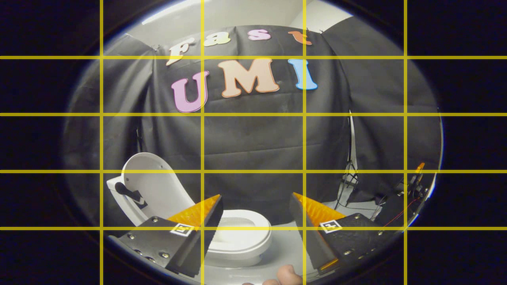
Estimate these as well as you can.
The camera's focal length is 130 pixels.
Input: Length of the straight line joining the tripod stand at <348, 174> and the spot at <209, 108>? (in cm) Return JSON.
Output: {"estimate_cm": 125.1}
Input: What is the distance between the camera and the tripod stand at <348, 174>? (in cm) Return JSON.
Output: {"estimate_cm": 90.4}
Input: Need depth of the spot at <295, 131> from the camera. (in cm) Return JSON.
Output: {"estimate_cm": 79.0}
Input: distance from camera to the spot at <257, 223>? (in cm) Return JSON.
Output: {"estimate_cm": 45.1}
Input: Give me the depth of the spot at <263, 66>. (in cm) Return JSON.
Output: {"estimate_cm": 72.2}
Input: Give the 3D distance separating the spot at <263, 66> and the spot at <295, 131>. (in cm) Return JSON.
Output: {"estimate_cm": 56.4}
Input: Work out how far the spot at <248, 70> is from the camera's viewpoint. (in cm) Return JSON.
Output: {"estimate_cm": 72.7}
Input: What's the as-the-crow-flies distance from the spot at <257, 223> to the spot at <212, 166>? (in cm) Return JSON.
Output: {"estimate_cm": 52.7}
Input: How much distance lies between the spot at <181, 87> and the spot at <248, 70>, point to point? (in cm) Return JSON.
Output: {"estimate_cm": 51.4}
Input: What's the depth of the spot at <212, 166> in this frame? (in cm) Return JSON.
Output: {"estimate_cm": 82.5}
